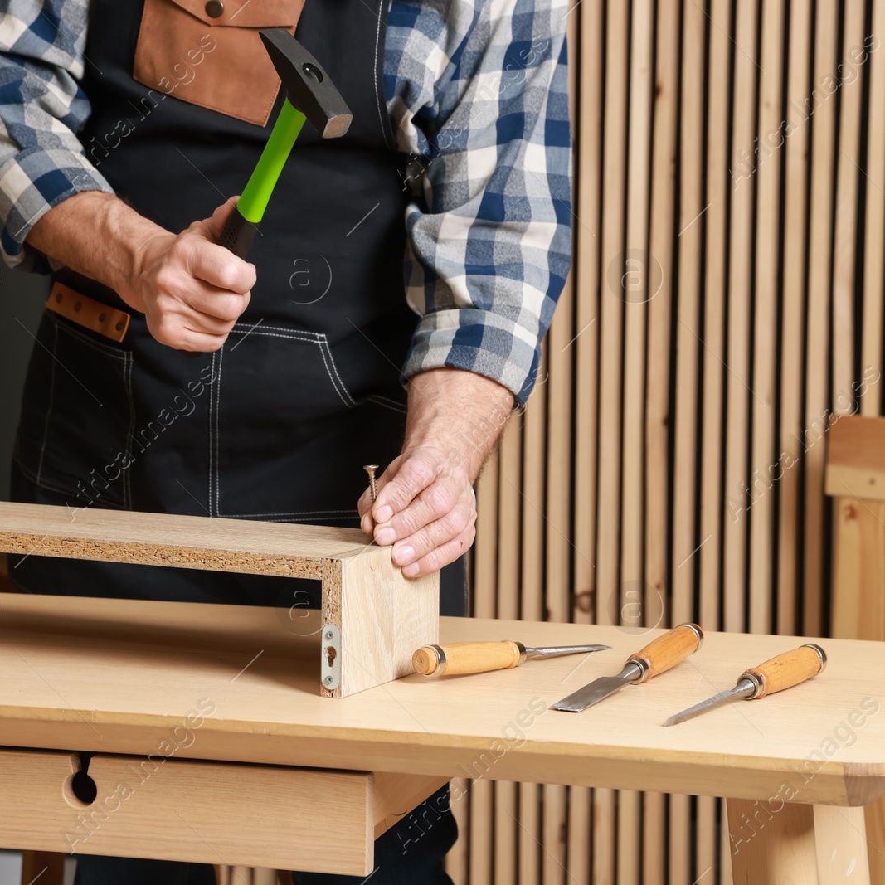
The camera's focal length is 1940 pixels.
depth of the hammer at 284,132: 6 ft
